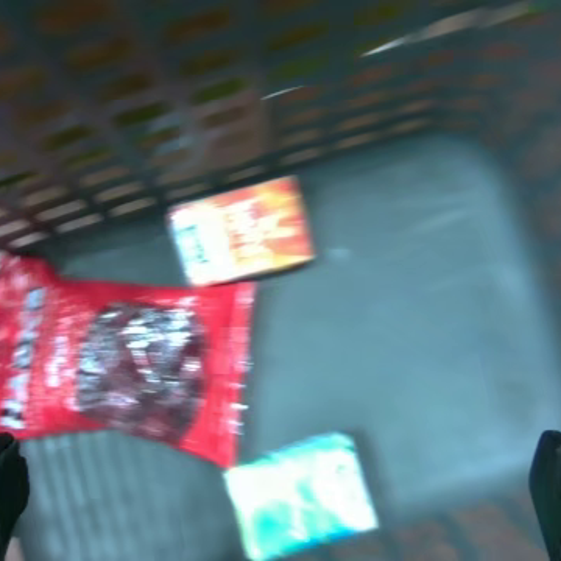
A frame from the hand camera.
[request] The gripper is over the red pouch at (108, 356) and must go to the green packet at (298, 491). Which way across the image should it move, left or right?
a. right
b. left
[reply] a
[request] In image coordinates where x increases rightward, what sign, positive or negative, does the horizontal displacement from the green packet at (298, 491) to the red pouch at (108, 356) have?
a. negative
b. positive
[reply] a
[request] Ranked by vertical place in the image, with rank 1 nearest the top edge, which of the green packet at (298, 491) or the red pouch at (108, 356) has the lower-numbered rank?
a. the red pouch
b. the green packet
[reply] a
